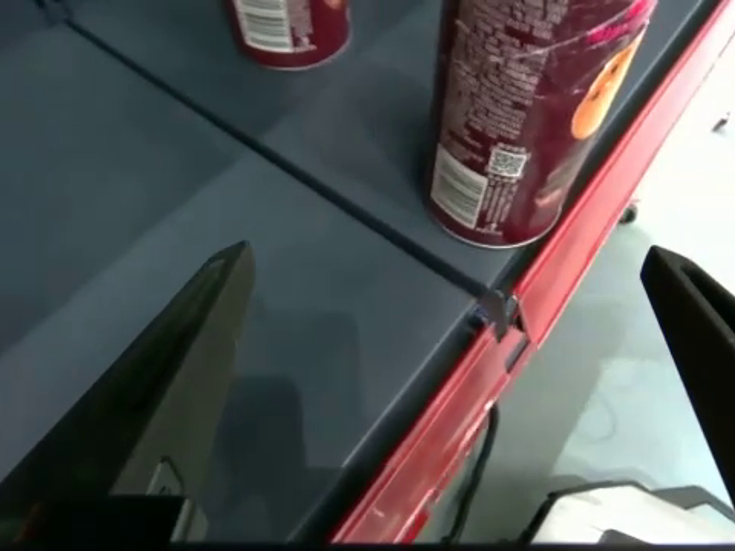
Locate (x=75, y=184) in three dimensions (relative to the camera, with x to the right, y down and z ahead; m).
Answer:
(-0.134, -0.042, 0.248)

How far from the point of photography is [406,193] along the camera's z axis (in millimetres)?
241

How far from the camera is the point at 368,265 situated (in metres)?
0.223

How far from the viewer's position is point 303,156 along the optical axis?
253 millimetres

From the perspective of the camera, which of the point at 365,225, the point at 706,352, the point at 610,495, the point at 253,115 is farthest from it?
the point at 610,495

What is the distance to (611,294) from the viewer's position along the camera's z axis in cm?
124.6

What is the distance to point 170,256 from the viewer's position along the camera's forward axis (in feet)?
0.747

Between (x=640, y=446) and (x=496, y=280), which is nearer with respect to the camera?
(x=496, y=280)

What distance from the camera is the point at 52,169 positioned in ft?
0.829

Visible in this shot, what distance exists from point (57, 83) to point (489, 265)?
24.2cm

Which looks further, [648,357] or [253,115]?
[648,357]

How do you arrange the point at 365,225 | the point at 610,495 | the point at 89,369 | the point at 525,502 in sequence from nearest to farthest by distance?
the point at 89,369 < the point at 365,225 < the point at 610,495 < the point at 525,502

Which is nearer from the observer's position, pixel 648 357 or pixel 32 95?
pixel 32 95

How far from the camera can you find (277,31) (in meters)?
0.260

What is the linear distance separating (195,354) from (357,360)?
109 millimetres

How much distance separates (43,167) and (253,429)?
165 mm

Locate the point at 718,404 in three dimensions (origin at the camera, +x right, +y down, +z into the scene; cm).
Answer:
(6.9, 2.6, 9.4)

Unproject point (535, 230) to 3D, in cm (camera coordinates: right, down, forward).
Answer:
(7.4, -2.0, 21.9)

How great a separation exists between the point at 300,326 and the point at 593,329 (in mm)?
1157

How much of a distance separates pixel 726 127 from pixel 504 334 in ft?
5.498

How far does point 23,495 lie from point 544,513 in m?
0.909

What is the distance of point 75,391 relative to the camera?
20.0 cm

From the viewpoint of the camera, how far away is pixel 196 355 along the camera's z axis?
0.098m
